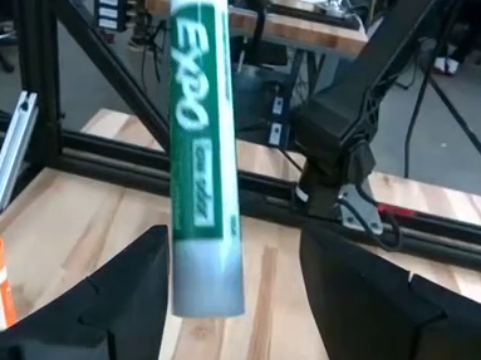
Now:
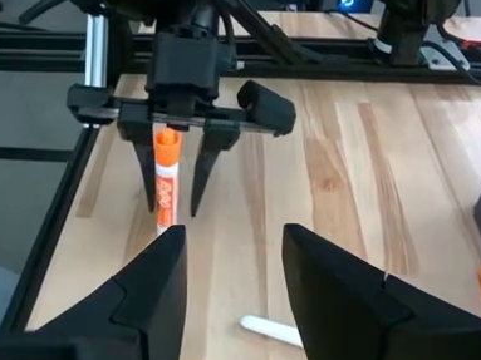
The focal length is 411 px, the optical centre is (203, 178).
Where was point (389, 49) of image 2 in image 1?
[306, 198]
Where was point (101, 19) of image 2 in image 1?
[28, 114]
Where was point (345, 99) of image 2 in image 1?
[255, 240]
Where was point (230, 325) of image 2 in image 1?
out of view
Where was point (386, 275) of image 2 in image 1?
on the gripper
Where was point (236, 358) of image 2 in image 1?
out of view
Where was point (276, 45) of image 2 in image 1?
hidden
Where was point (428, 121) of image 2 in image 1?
hidden
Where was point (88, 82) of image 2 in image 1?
out of view
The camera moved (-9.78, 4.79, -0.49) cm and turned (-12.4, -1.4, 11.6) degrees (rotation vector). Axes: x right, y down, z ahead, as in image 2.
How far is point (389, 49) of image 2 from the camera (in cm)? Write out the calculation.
Same point in image 1: (306, 198)
Lens distortion: small
With the camera's turn undone = (306, 198) rotated by (12.4, 1.4, -11.6) degrees = (312, 86)
Shift in x = 312 - 389 = -77 px
Pixels from centre = 312 - 203 = 109 px
Depth = (focal length · move right - pixels from centre · move ahead) / shift = (411 · (-9.78) - 109 · (-0.49)) / (-77) = (-4019.58 - (-53.41)) / (-77) = -3966.17 / (-77) = 51.5 cm
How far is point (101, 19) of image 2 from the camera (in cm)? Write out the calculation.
Same point in image 1: (28, 114)
Lens distortion: small
With the camera's turn undone = (28, 114) rotated by (12.4, 1.4, -11.6) degrees = (13, 58)
Shift in x = 13 - 101 = -88 px
Pixels from centre = 13 - 203 = -190 px
Depth = (focal length · move right - pixels from centre · move ahead) / shift = (411 · (-9.78) - (-190) · (-0.49)) / (-88) = (-4019.58 - 93.1) / (-88) = -4112.68 / (-88) = 46.7 cm
